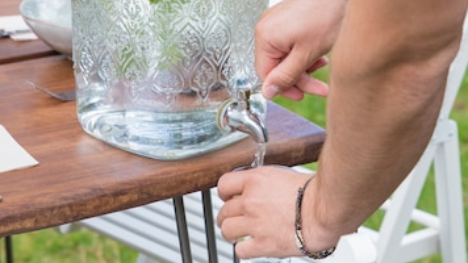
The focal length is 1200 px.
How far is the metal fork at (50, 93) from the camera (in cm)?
175.3
